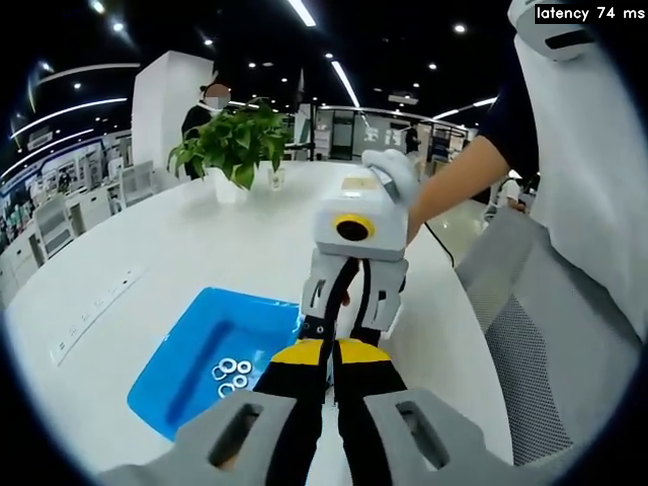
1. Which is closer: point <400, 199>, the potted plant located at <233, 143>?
point <400, 199>
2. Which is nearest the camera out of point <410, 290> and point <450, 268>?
point <410, 290>
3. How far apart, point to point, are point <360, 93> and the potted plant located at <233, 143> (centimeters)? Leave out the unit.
553.3
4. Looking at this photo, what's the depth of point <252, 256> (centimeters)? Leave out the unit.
37.4
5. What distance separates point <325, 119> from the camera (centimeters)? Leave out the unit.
500.1
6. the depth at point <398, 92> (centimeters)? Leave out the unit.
424.6
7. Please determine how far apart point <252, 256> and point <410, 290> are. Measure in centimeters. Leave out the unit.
27.8
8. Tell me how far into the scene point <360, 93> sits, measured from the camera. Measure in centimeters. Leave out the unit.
452.3
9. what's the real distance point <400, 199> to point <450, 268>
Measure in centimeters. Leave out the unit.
29.6
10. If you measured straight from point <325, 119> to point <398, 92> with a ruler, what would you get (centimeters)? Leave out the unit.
209.3
